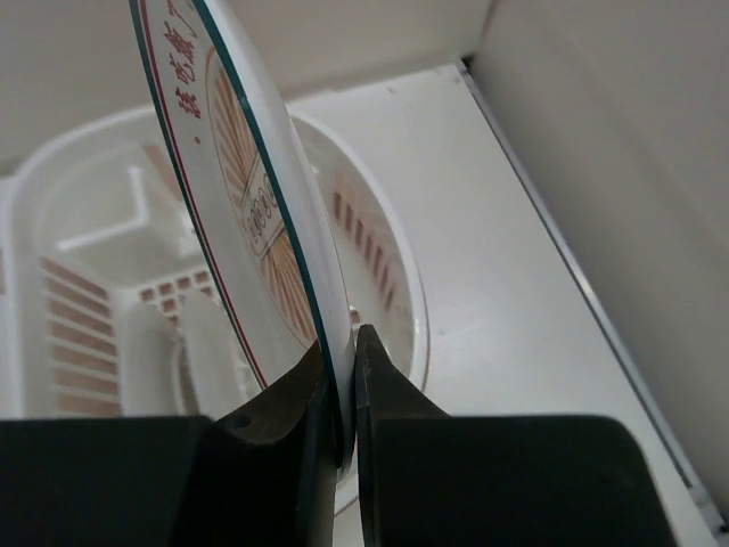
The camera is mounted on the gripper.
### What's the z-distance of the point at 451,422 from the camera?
3.3 cm.

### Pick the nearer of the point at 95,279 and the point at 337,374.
The point at 337,374.

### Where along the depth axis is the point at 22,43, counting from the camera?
47.4 cm.

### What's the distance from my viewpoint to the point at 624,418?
47.9 cm.

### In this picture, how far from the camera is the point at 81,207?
45.5 cm.

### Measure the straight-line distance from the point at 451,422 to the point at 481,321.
50.8 cm.

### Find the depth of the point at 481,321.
52.3 cm.

